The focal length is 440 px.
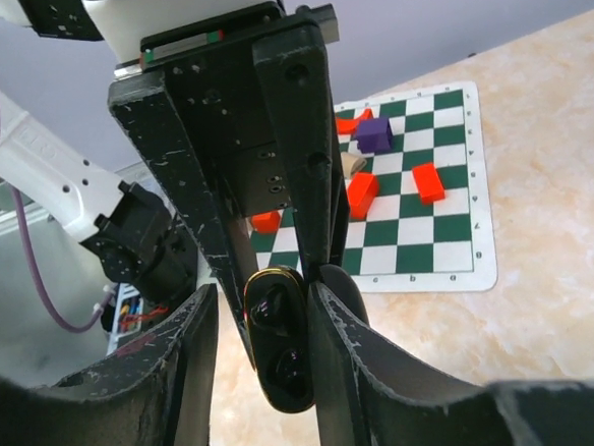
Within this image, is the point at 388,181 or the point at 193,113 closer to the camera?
the point at 193,113

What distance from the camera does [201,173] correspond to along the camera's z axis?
6.15 inches

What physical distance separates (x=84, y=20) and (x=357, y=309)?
0.200 metres

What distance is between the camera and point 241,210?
21.2cm

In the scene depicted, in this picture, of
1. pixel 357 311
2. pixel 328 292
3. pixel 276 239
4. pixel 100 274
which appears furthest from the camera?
pixel 100 274

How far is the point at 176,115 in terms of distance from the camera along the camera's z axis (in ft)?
0.471

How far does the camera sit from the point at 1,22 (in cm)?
57.6

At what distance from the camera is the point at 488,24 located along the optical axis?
0.690 metres

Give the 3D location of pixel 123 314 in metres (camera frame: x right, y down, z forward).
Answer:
(-0.221, 0.116, 0.545)

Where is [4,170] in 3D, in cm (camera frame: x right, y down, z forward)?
(-26.3, -4.7, 38.1)

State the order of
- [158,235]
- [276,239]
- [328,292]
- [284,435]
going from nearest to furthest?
[328,292] < [284,435] < [158,235] < [276,239]

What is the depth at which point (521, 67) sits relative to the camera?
1.976 ft

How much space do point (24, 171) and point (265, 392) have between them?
343 millimetres

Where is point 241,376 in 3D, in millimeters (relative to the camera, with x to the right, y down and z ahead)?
(-56, 155, 438)

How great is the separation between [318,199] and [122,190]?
1.122ft

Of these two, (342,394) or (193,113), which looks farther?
(193,113)

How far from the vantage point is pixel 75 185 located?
1.344 ft

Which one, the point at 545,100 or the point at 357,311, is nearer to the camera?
the point at 357,311

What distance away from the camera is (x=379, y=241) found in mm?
488

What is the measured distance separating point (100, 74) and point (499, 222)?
0.584m

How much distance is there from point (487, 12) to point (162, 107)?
2.257 feet

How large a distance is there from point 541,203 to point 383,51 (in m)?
0.361

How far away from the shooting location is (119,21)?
0.468 ft
